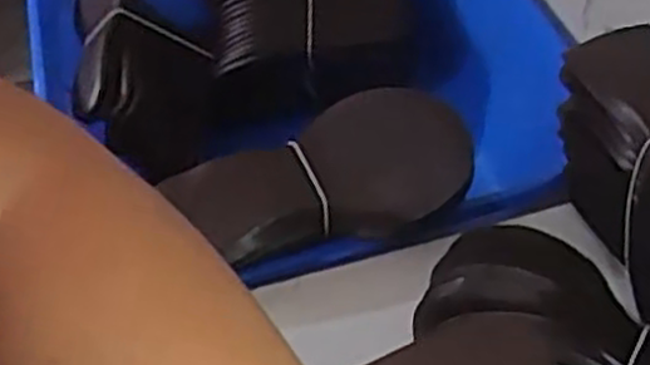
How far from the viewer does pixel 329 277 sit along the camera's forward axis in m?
0.718

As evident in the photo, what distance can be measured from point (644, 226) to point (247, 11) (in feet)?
2.013

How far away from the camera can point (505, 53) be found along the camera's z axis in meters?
1.006

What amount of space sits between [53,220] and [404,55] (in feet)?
2.584

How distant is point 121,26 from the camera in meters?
1.067

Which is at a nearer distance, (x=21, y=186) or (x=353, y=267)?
(x=21, y=186)

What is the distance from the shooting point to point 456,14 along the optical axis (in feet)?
3.535

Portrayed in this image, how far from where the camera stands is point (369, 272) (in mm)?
715

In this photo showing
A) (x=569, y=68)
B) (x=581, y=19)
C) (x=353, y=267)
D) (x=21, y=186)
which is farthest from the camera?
(x=581, y=19)

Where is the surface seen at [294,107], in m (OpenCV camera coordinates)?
(-0.035, -0.089, 1.098)

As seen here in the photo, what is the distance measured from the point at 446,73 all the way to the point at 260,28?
22.6 centimetres

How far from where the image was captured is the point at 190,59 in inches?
42.40

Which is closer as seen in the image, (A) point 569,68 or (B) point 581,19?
(A) point 569,68

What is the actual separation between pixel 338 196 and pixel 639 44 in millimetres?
253

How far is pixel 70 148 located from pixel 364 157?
0.437 meters

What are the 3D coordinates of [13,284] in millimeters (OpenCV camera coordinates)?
(-84, 28, 254)

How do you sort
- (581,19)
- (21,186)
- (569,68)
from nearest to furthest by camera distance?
(21,186), (569,68), (581,19)

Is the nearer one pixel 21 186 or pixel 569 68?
pixel 21 186

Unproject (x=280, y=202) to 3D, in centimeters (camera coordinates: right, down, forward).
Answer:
(-3.4, 1.6, 70.4)

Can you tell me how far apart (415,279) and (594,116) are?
0.603 feet

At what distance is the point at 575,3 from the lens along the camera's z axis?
918mm

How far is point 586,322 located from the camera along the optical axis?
1.825 feet

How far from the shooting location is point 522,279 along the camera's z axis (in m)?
0.561
